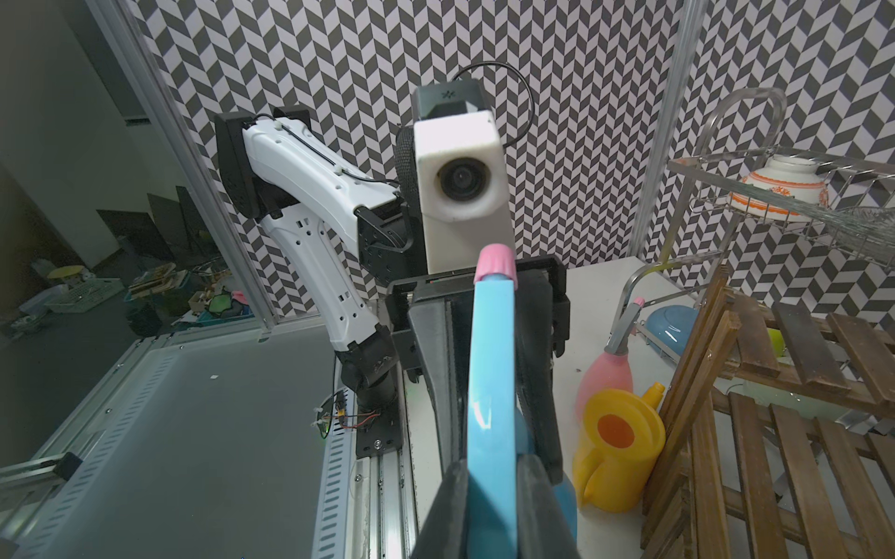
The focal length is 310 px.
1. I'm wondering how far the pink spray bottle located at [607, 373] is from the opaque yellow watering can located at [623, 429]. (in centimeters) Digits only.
7.4
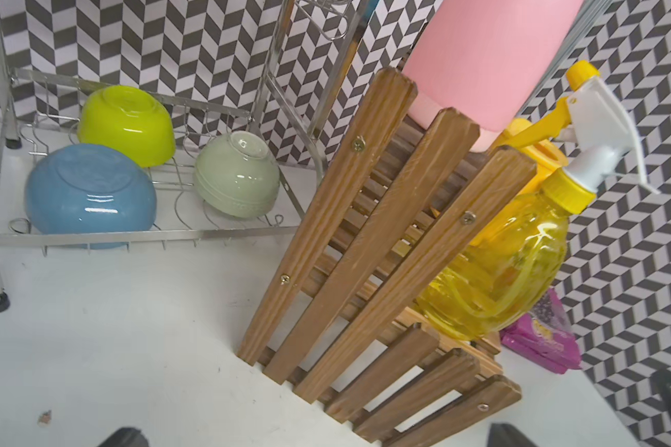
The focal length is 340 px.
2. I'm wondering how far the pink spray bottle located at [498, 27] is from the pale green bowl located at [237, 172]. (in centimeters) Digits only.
28.0
